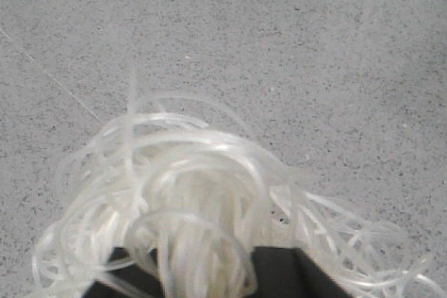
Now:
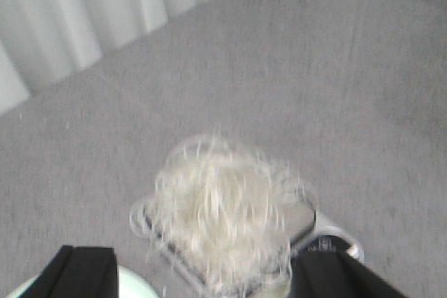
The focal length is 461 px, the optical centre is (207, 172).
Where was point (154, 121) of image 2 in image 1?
[77, 110]
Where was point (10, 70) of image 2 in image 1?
out of view
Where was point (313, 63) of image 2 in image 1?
[364, 21]
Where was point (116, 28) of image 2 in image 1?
out of view
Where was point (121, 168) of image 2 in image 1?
out of view
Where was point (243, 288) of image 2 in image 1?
out of view
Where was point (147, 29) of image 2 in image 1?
out of view
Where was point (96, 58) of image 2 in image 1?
out of view
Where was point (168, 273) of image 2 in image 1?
out of view
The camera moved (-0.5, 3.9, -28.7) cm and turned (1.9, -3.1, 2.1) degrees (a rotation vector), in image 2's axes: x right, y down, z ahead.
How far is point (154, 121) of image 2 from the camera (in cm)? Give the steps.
Same point in image 1: (77, 110)
Lens distortion: small
Without the rotation = (77, 110) rotated by (-1.9, 3.1, -2.1) degrees = (102, 131)
Shift in x = 102 − 154 = -52 px
Pixels from centre = 102 − 207 = -105 px
Depth = (focal length × move right − pixels from centre × move ahead) / shift = (461 × (-0.5) − (-105) × (-28.7)) / (-52) = (-230.5 − 3013.5) / (-52) = -3244 / (-52) = 62.4 cm
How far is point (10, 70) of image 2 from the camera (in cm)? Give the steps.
Same point in image 1: out of view, so can't triangulate
Depth ≈ 65.2 cm
